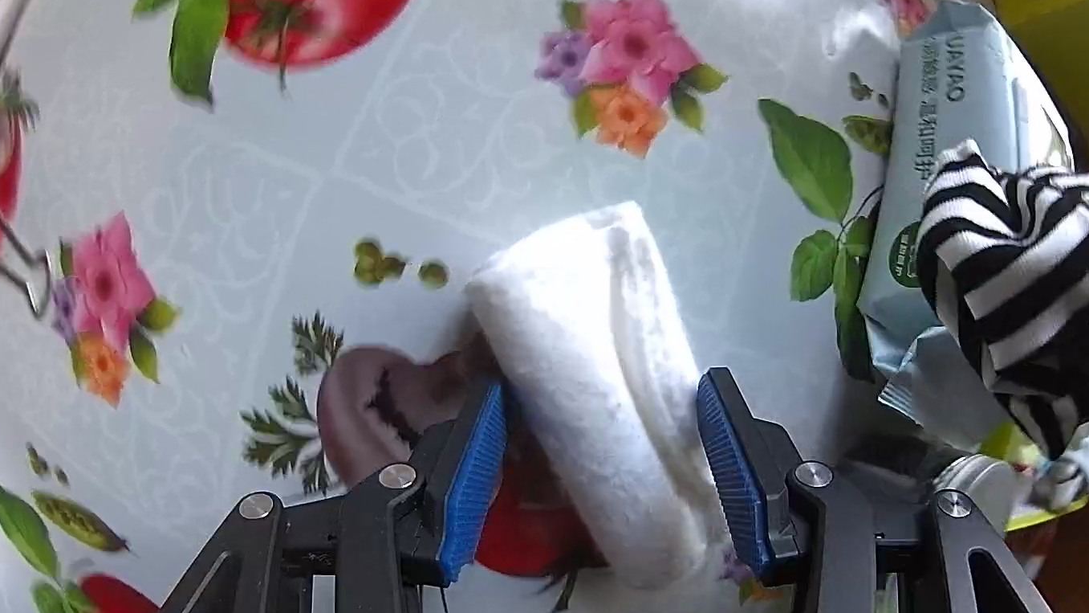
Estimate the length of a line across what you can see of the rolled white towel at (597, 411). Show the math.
Real size ≈ 4.2 cm
Endpoints: (538, 440), (695, 365)
Size in the image = √((695 - 538)² + (440 - 365)²) = 174 px
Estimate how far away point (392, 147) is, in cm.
12.1
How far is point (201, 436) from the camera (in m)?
0.10
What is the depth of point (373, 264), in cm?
11.8
